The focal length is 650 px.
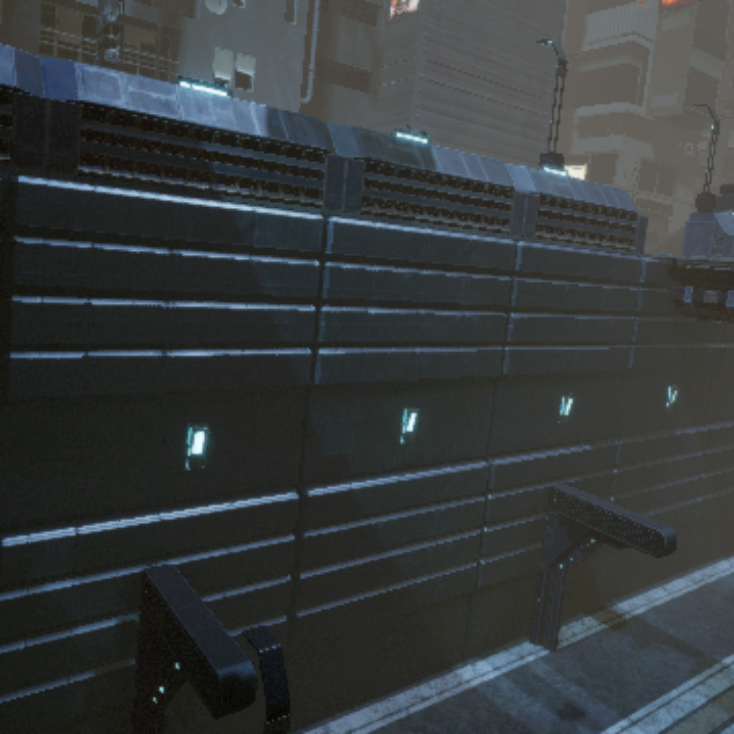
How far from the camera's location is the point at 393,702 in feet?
57.1

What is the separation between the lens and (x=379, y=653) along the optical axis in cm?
1722

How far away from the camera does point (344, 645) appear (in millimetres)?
16442

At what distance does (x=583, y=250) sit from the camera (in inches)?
743

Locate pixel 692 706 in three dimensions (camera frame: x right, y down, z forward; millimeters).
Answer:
(8735, 9054, 18640)

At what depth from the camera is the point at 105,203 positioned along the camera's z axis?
10.8 metres

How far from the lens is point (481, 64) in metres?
29.6

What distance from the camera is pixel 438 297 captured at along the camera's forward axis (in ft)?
51.7

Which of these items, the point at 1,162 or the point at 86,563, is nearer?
the point at 1,162

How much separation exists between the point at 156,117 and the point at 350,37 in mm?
20301

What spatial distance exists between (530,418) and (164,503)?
10656 mm

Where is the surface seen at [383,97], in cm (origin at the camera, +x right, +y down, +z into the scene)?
(74, -1256, 2942)

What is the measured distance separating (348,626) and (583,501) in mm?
7569

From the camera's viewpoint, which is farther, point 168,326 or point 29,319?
point 168,326

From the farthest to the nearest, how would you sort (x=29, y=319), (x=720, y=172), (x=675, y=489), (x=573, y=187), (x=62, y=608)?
(x=720, y=172) → (x=675, y=489) → (x=573, y=187) → (x=62, y=608) → (x=29, y=319)

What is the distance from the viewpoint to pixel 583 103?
176ft

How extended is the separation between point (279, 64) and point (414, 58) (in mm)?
6288

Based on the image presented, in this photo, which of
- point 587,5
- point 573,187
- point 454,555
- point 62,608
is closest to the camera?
point 62,608

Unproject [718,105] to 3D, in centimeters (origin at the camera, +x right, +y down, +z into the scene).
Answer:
(2890, -2168, 5301)

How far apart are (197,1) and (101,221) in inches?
665

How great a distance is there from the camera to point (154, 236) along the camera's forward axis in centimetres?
1140

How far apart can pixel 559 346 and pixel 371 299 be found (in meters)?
7.11

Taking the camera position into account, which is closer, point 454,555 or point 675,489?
point 454,555
